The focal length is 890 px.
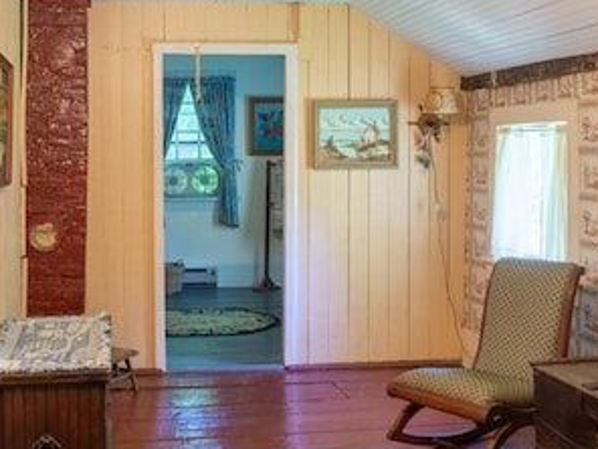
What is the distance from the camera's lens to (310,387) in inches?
205

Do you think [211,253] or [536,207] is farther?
[211,253]

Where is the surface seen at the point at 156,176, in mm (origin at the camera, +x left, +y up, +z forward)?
(874, 291, 5385)

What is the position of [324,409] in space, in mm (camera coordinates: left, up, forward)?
(-131, -985, 4740)

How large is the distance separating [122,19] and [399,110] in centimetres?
181

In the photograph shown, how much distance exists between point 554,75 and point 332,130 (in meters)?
1.47

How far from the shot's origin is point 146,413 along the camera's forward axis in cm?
462

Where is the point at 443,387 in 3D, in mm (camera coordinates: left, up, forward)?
(-640, -723, 3987)

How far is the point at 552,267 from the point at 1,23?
2.82 m

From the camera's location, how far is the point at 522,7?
4150mm

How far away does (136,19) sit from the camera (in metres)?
5.34

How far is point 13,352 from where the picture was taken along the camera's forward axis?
3.49 metres

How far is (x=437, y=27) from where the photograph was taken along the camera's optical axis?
5.03m

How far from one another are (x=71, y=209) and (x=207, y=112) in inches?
159

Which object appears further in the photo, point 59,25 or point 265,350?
point 265,350

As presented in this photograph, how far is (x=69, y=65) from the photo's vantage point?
500cm

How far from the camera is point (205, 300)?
834 cm

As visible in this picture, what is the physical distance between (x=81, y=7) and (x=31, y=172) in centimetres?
100

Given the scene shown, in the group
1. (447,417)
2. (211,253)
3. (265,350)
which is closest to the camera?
(447,417)

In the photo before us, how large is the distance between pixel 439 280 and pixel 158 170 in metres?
1.92

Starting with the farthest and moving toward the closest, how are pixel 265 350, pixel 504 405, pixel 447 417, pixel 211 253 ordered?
1. pixel 211 253
2. pixel 265 350
3. pixel 447 417
4. pixel 504 405

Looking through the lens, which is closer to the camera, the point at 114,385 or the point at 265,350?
the point at 114,385

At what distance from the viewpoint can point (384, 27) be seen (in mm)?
5538
